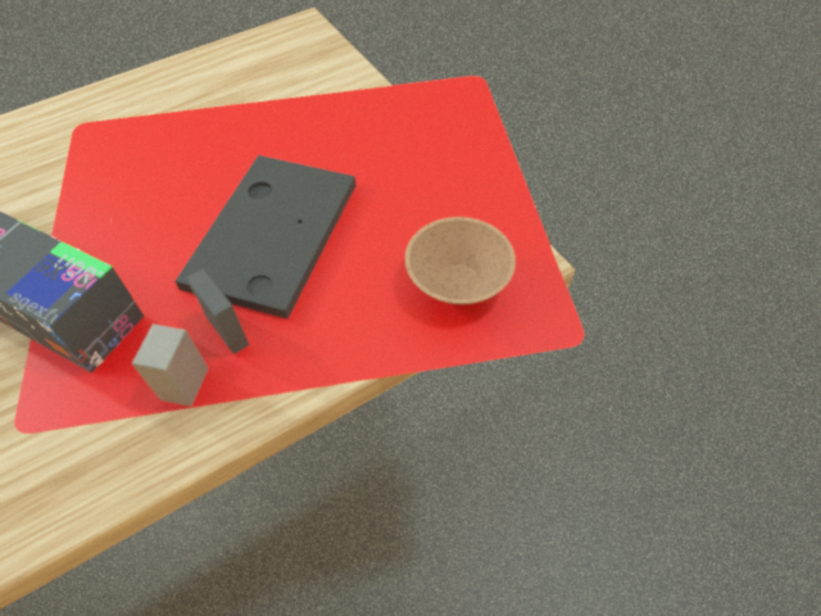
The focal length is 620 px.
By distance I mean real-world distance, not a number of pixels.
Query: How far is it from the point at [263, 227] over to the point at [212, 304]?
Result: Around 0.12 m.
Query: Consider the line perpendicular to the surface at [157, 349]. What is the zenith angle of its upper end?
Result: Around 0°.
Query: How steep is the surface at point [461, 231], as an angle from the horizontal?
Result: Around 56°.
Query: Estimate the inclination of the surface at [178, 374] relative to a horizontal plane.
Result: Around 90°.
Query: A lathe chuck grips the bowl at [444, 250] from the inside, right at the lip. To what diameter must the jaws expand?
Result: Around 0.08 m.
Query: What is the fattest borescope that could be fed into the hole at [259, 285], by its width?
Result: Around 0.02 m.
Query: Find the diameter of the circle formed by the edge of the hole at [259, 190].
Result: Around 0.02 m.
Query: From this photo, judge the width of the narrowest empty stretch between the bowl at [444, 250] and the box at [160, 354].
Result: Around 0.17 m.
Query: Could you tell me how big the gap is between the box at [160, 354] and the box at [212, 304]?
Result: Around 0.02 m.
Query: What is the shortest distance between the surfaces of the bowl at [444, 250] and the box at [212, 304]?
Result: Around 0.14 m.
